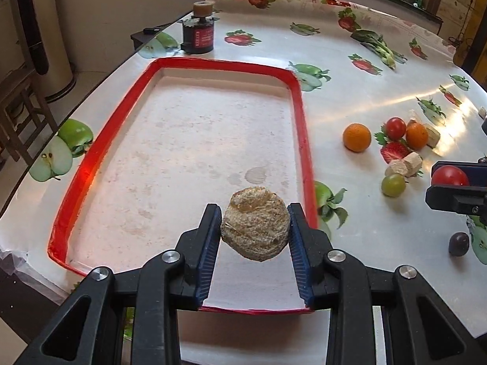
Q1. Reading the picture like a line of English text, which of the tomato at (450, 176) or the rough tan cake would you reach last? Return JSON.
A1. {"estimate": "the tomato"}

Q2. If this photo were flipped vertically, top to bottom, would the tomato at (450, 176) be on the right or left side of the rough tan cake? Return JSON.
A2. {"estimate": "right"}

